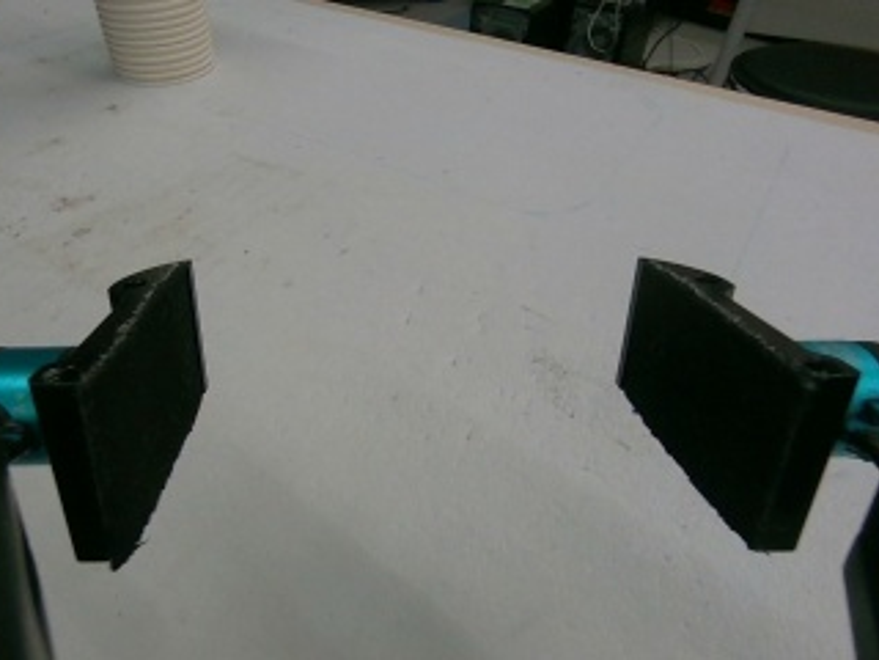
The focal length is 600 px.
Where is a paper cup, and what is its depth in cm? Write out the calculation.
Location: (157, 31)
Edges: (108, 42), (210, 42)
Size in the image = 210 - 108 = 102 px
Actual size ≈ 6.7 cm
Distance = focal length × actual size / size in the image = 600 × 6.7 / 102 = 39.4 cm
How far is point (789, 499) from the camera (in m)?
0.078
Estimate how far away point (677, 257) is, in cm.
26.6
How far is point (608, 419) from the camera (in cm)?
20.1
